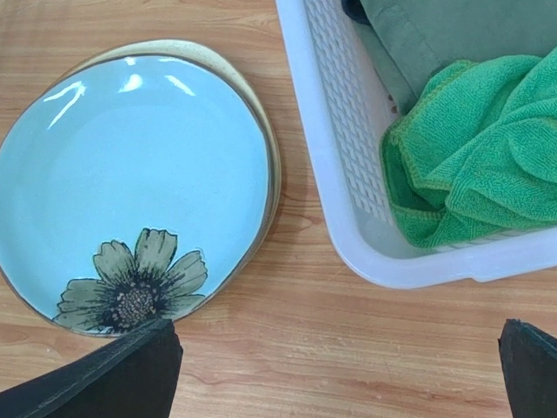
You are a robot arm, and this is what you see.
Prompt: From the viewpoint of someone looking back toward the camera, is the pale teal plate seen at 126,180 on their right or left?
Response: Right.

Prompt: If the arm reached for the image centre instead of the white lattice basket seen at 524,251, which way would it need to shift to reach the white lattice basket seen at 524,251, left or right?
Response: Right.

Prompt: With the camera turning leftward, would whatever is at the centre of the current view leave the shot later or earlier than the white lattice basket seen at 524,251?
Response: Later.

